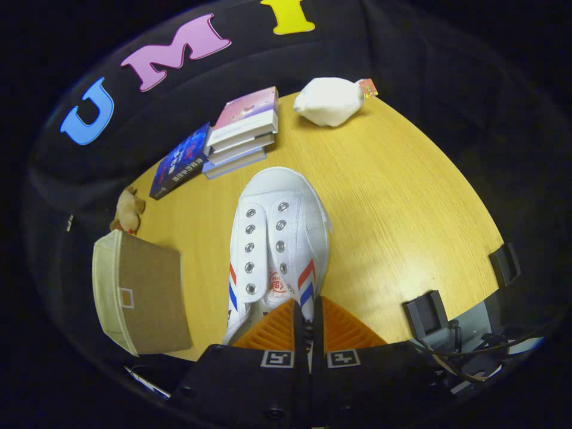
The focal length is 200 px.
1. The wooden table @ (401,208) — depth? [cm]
Roughly 27.4 centimeters.
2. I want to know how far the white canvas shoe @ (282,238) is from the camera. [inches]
Roughly 5.7 inches.
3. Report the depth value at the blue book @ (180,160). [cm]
Roughly 48.3 centimeters.
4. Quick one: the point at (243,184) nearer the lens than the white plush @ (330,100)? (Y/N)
N.
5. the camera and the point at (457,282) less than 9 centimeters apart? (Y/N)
N.
